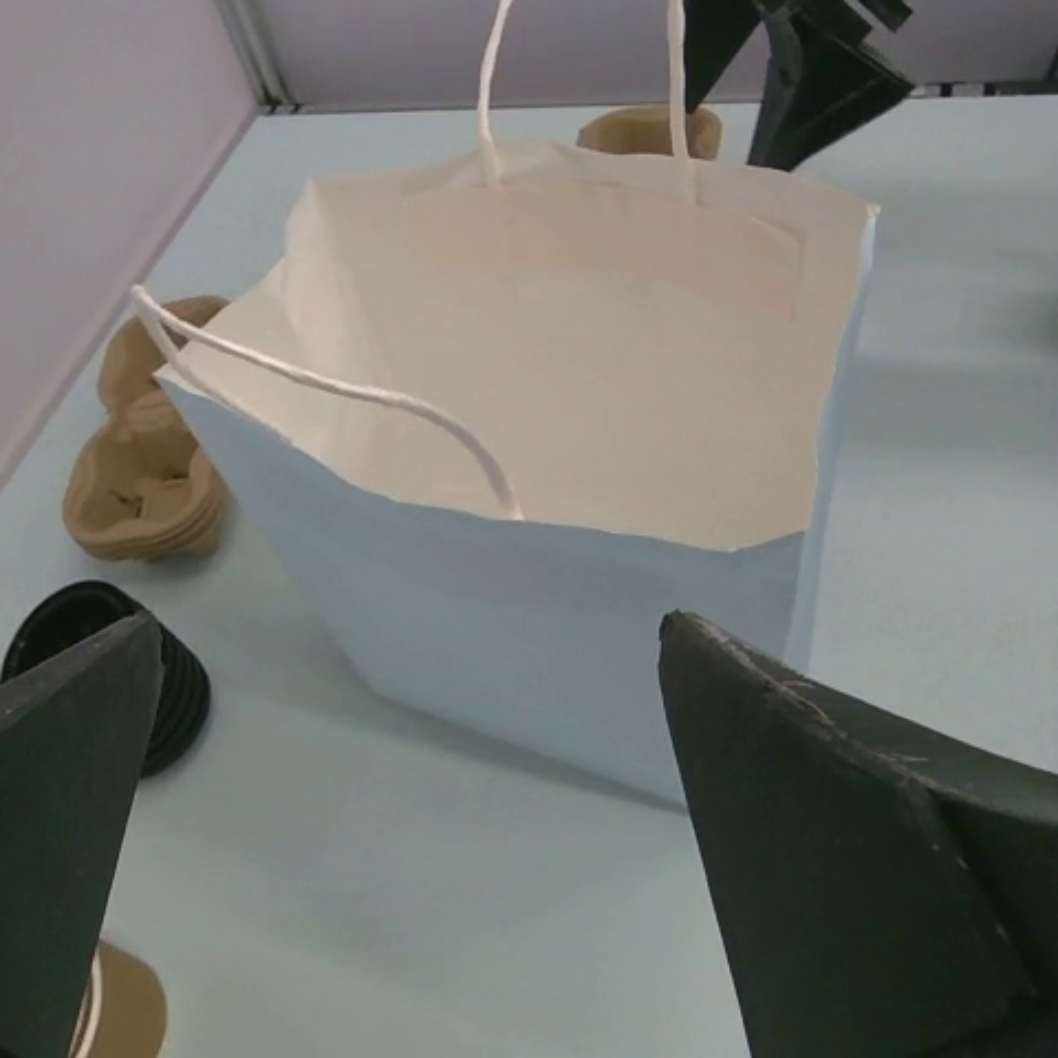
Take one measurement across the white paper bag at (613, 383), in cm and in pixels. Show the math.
True span ≈ 24.6 cm
Endpoints: (321, 611), (851, 198)
Apparent span = √((851 − 321)² + (611 − 198)²) = 672 px
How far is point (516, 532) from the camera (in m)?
0.231
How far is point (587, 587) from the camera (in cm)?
25.1
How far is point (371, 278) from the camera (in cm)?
35.8
